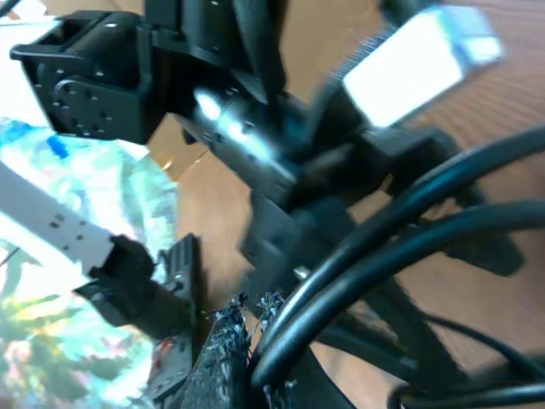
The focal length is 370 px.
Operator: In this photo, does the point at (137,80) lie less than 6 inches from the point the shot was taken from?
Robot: no
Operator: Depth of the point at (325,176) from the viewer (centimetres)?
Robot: ~16.7 centimetres
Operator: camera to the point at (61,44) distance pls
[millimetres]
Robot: ~196 millimetres
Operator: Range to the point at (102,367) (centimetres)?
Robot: ~125.7 centimetres
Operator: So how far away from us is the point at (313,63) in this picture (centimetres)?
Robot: ~90.2 centimetres
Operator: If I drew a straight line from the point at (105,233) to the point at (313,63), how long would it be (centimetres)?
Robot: ~68.7 centimetres
